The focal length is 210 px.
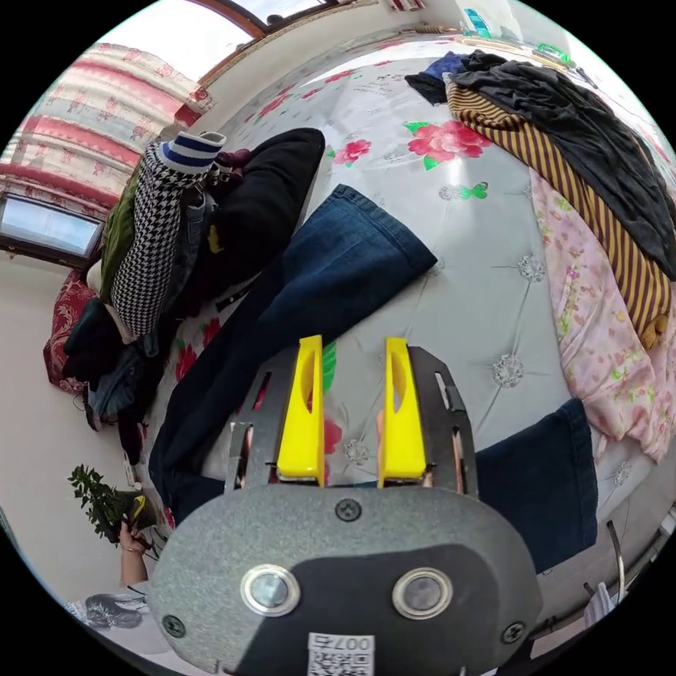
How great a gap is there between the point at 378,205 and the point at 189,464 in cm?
68.2

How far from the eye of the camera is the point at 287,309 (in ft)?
0.921

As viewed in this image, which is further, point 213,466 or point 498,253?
point 213,466

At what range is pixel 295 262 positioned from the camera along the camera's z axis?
0.301 m

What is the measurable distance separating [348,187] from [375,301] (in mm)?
201

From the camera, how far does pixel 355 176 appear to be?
0.317 m

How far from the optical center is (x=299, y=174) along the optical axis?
0.328m

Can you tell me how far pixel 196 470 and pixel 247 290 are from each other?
0.467 m

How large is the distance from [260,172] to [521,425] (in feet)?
1.641

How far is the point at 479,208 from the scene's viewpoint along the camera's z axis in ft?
0.700

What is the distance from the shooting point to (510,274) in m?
0.189

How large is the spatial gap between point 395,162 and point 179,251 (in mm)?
394

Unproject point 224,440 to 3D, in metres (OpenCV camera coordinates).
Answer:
(-0.234, 0.208, 0.375)

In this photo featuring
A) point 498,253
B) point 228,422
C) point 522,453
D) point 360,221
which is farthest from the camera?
point 228,422

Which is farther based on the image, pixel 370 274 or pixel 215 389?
pixel 215 389

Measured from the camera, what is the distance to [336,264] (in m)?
0.264

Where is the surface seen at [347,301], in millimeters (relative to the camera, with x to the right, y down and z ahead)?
(12, -45, 262)

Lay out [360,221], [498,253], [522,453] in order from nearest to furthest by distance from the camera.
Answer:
1. [522,453]
2. [498,253]
3. [360,221]

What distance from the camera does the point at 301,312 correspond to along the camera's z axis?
0.906 feet

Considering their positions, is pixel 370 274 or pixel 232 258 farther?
pixel 232 258

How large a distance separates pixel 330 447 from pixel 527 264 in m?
0.332

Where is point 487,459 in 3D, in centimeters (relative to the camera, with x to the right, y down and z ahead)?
(15.4, 12.5, 16.8)

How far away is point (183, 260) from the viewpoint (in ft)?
1.025
